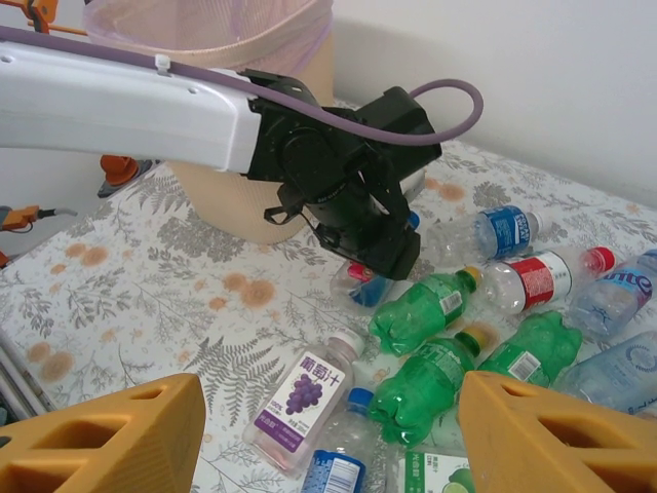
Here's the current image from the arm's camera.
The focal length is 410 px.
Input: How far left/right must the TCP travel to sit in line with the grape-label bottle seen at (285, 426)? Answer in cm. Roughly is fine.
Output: 4 centimeters left to line up with the grape-label bottle seen at (285, 426).
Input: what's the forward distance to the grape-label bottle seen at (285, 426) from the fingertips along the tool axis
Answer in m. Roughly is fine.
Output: 0.21 meters more.
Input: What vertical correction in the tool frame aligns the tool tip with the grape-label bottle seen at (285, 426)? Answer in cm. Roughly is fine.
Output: The up/down move of the end effector in its own frame that lines it up with the grape-label bottle seen at (285, 426) is 26 centimeters down.
